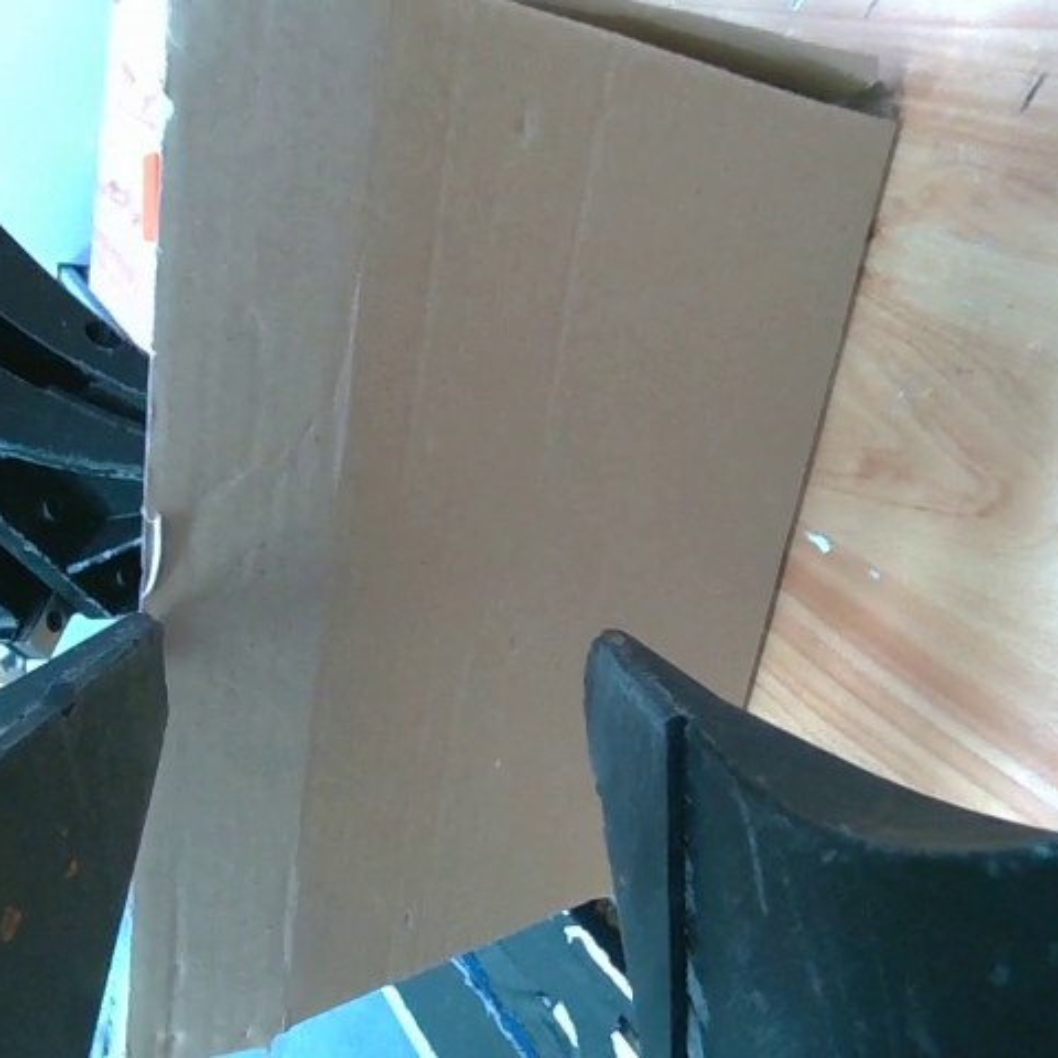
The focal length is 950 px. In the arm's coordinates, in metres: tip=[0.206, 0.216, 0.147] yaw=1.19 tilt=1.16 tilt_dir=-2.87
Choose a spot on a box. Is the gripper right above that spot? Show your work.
Box: at (514, 221)
Spot straight below the gripper: (848, 575)
Error right in the picture ≈ 0.001 m
Error up in the picture ≈ 0.068 m
Picture right, in the arm's axes = (cos(yaw), sin(yaw)) = (cos(1.19), sin(1.19)) = (0.372, 0.928)
Picture up, in the arm's axes = (-sin(yaw), cos(yaw)) = (-0.928, 0.372)
Move = error right × picture right + error up × picture up = 0.001 × (0.372, 0.928) + 0.068 × (-0.928, 0.372) = (-0.063, 0.026) m
Goal = tip + move = (0.206, 0.216) + (-0.063, 0.026) = (0.143, 0.242) m
Distance to move = √((-0.063)² + 0.026²) = 0.068 m
Lined up (within 0.02 m)? 0.068 ≥ 0.02, so no
